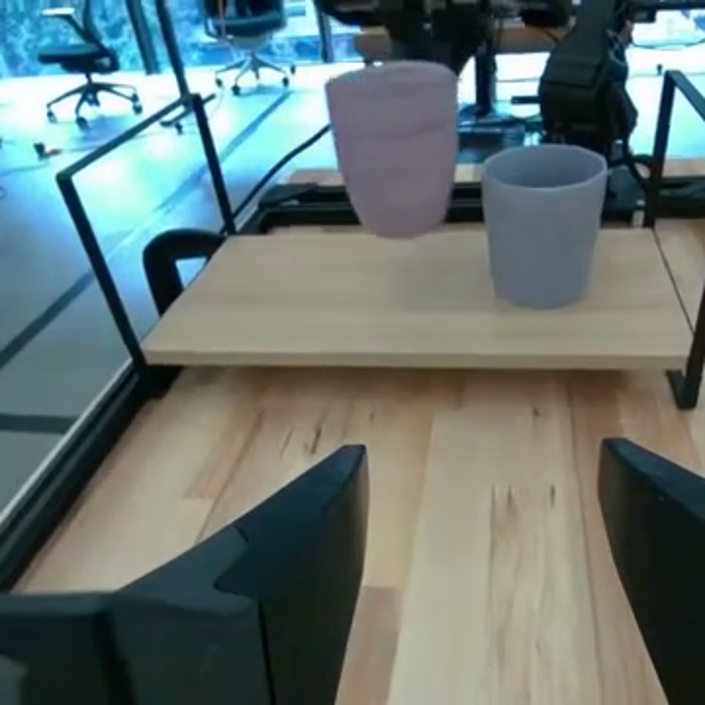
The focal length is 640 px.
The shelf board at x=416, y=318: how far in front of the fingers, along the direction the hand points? 36 centimetres
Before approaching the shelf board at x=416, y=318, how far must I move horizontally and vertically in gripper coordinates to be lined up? 2 centimetres to the left, then 8 centimetres down
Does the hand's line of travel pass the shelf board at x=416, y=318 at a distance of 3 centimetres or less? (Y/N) N
